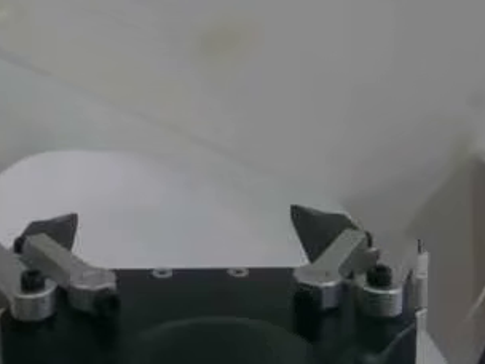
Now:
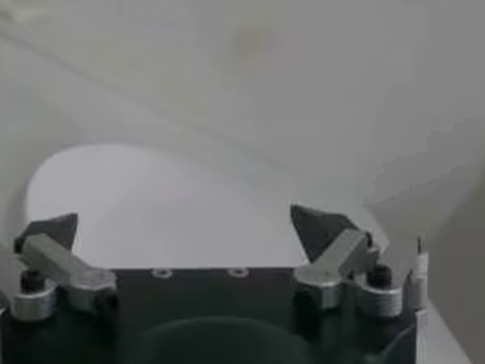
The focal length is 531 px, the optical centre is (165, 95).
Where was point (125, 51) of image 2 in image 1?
[94, 54]
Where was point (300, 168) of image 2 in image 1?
[274, 167]
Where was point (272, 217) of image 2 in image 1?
[244, 219]
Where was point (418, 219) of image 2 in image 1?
[392, 214]
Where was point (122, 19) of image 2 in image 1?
[90, 22]
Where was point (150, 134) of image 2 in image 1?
[121, 138]
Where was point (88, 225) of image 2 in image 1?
hidden
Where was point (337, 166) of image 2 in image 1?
[311, 164]
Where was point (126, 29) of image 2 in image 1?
[95, 31]
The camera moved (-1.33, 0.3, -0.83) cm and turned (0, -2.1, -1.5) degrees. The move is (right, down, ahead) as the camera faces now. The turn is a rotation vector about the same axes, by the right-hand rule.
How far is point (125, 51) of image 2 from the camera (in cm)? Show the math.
In image 1: (94, 54)
Lens distortion: small
Corrected for the turn = (94, 54) rotated by (0, 2.1, 1.5) degrees = (115, 53)
Parallax in x = 115 − 125 = -10 px
Pixels from centre = 115 − 165 = -50 px
Depth = (focal length × move right − pixels from centre × move ahead) ÷ parallax = (531 × (-1.33) − (-50) × (-0.83)) ÷ (-10) = (-706.23 − 41.5) ÷ (-10) = -747.73 ÷ (-10) = 74.8 cm
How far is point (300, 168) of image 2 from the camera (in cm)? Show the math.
In image 1: (274, 167)
Lens distortion: small
Corrected for the turn = (274, 167) rotated by (0, 2.1, 1.5) degrees = (292, 171)
Parallax in x = 292 − 300 = -8 px, too small to triangulate
Depth ≈ 77.1 cm
